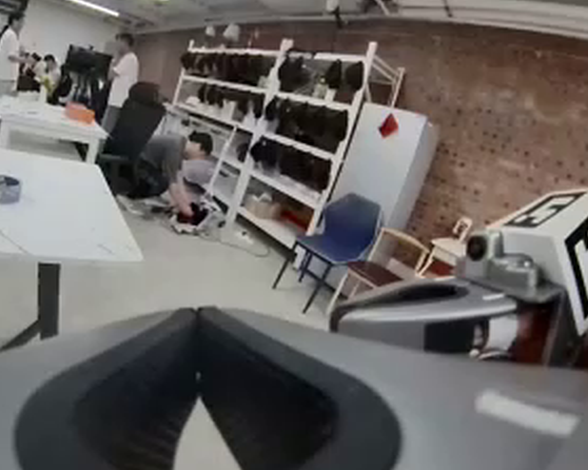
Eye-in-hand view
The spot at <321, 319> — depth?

7.6 feet

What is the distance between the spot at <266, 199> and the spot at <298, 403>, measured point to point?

10.9 feet

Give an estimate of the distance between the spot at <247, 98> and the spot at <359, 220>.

6.1 feet

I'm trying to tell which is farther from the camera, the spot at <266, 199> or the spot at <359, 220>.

The spot at <266, 199>

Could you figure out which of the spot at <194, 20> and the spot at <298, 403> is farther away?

The spot at <194, 20>

